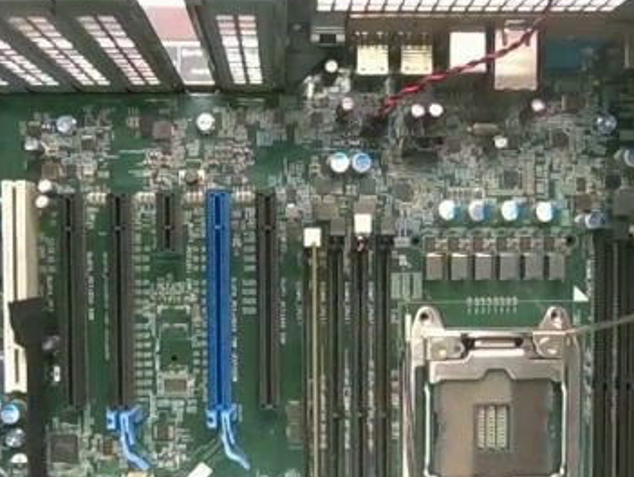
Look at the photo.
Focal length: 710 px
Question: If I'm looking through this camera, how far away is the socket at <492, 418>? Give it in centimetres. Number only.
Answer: 30.3

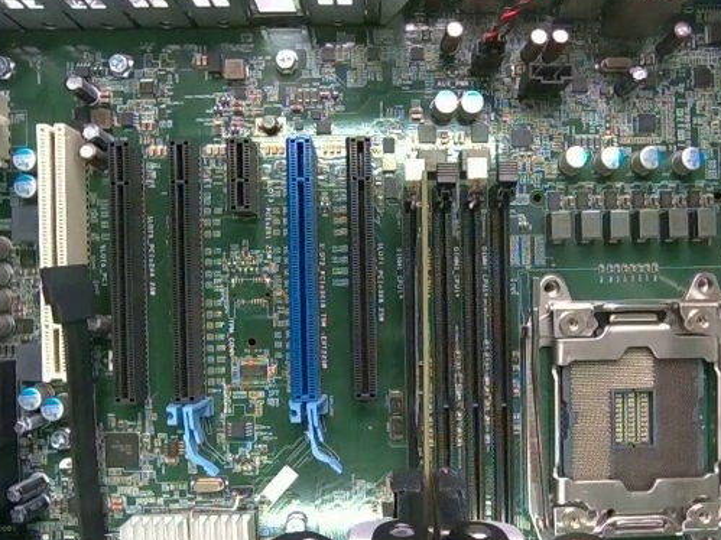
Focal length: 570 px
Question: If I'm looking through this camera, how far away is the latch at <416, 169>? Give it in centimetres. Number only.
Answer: 18.5

